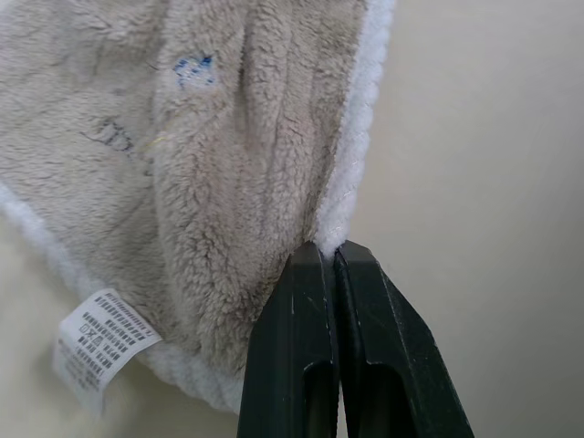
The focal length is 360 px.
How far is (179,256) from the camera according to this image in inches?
3.48

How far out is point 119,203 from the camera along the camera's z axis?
10.4 cm

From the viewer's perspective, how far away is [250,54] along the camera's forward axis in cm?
9.9

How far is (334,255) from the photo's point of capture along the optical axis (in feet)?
0.283

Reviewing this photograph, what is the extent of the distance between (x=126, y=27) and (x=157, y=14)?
1.1cm

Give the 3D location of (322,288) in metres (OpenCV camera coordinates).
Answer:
(0.006, 0.013, 0.071)

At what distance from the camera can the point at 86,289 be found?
99 mm

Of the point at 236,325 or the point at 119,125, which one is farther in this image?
the point at 119,125

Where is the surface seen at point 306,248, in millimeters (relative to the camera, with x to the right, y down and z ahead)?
(3, 7, 84)

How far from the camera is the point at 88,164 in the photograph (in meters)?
0.111

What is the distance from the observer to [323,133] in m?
0.101

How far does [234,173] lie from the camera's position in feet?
0.317

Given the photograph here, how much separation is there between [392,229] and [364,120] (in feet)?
0.104

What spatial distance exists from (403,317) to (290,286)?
0.022 meters

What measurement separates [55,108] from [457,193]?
133mm

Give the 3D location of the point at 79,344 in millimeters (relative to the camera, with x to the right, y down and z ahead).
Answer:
(-53, 31, 88)

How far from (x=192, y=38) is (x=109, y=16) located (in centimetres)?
4.0

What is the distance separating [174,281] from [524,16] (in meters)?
0.146

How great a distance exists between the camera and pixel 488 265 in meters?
0.101
